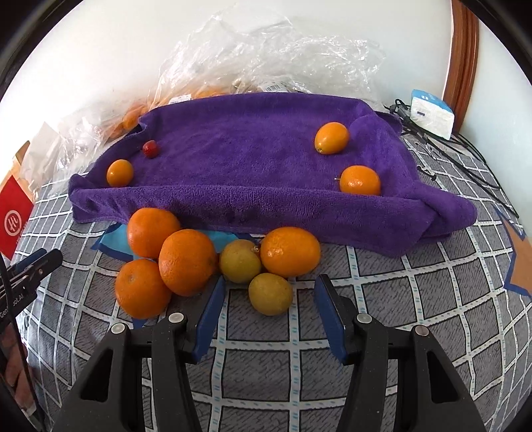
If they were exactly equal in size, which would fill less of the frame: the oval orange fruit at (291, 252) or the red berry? The red berry.
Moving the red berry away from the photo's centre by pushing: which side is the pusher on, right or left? Right.
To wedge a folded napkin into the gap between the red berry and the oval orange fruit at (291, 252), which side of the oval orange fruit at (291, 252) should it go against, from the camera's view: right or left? Left.
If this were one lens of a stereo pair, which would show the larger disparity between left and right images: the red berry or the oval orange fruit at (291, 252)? The oval orange fruit.
